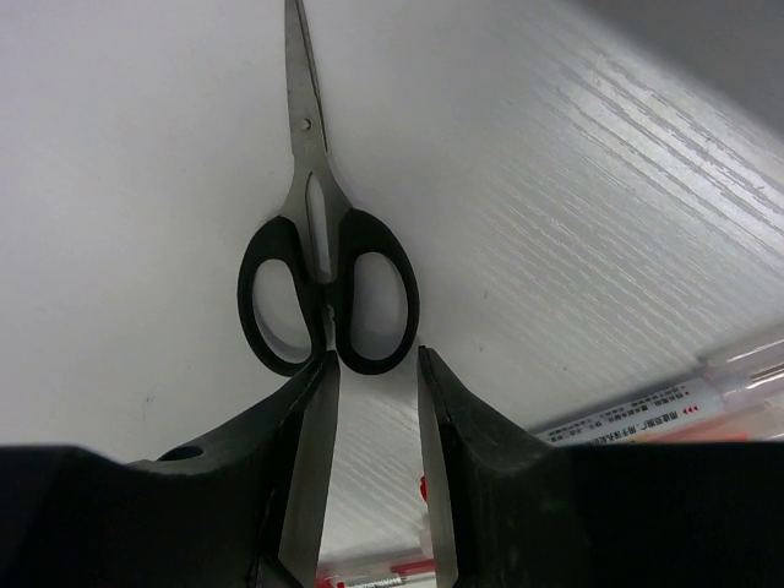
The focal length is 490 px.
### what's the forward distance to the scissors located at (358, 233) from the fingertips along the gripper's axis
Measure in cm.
Around 2.9 centimetres to go.

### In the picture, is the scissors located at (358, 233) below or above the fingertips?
The scissors located at (358, 233) appears above the fingertips in the picture.

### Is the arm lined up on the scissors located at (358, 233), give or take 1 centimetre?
no

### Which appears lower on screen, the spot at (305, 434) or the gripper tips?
In the camera image, the spot at (305, 434) appears lower than the gripper tips.

